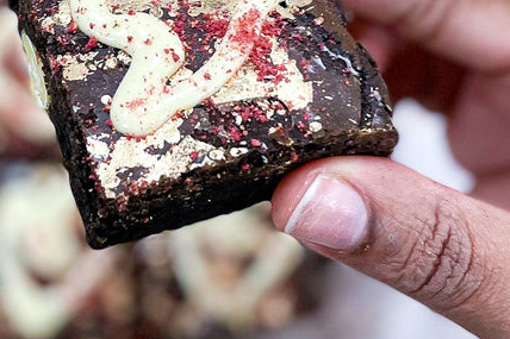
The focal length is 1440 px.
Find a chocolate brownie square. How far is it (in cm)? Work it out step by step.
Location: (193, 74)
Endpoints: (29, 52), (386, 95)
Apparent size = √((386 - 29)² + (95 - 52)²) = 360 px
Real size ≈ 6.0 cm
Distance from the camera = focal length · real size / apparent size = 1440 · 6.0 / 360 = 24.0 cm
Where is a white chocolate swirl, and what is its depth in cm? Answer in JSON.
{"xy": [157, 37], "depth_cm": 24.2}
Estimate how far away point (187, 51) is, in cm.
24.2
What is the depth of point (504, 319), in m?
0.243
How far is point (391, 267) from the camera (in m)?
0.240
